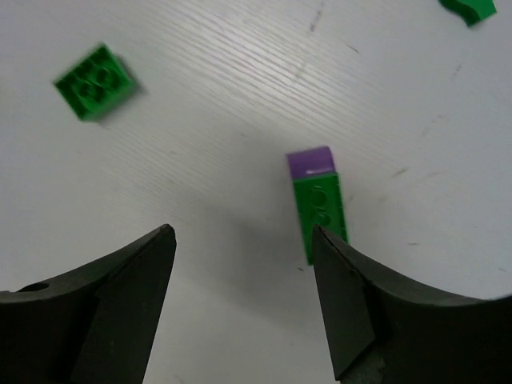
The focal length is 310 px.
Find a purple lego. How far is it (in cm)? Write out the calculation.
Location: (315, 162)
Endpoints: (290, 167), (332, 158)
Apparent span = sqrt((332 - 290)^2 + (167 - 158)^2) = 43 px
Real span: about 3.1 cm
Depth = focal length * real span / apparent span = 310 * 3.1 / 43 = 22.3 cm
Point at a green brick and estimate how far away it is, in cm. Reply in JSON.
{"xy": [97, 84], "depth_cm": 21.5}
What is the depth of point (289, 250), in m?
0.260
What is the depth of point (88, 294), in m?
0.074
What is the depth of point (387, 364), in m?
0.069
